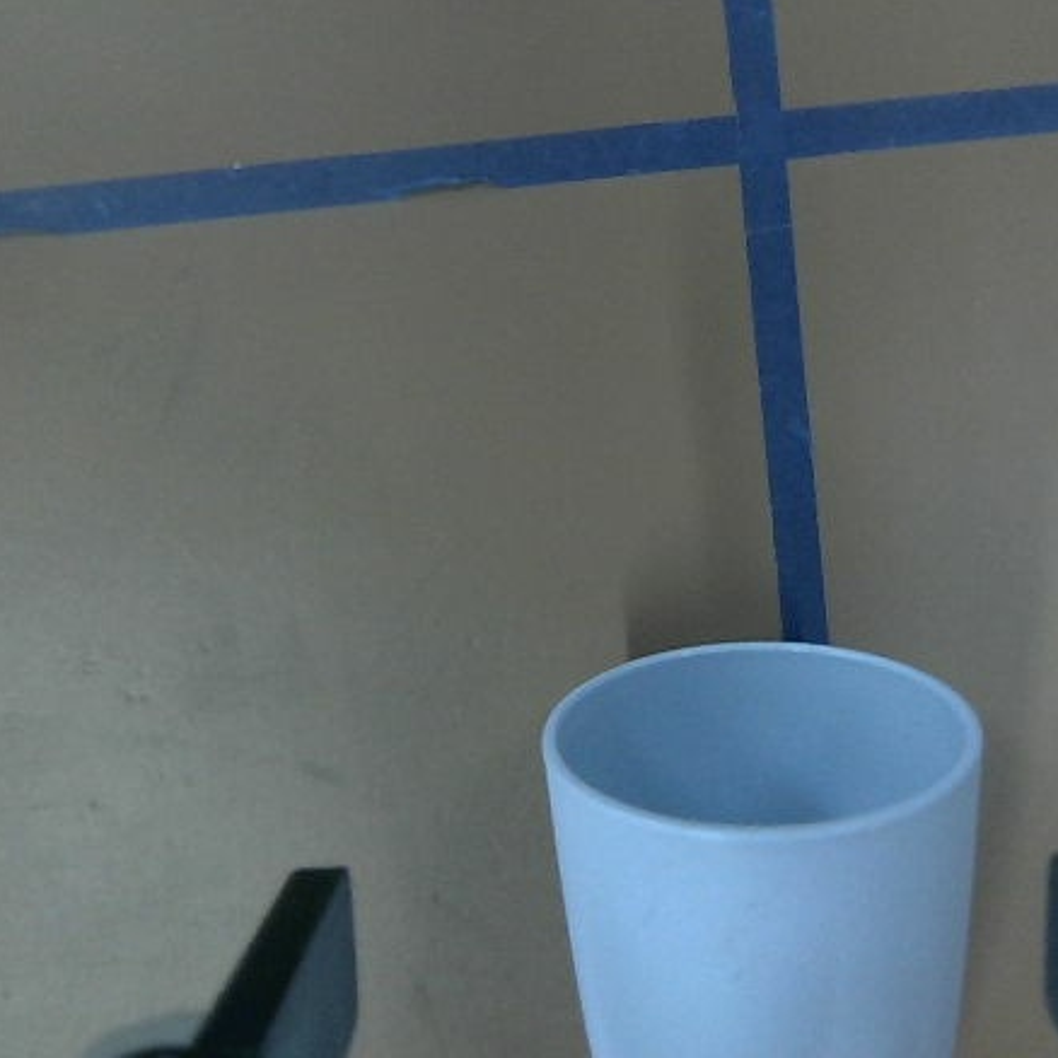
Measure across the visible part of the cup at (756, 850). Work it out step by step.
Actual span ~ 7.1 cm
Endpoints: (559, 850), (972, 850)
Span in the image = 972 - 559 = 413 px
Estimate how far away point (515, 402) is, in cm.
23.5
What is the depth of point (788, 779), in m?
0.23
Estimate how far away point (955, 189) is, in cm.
23.4
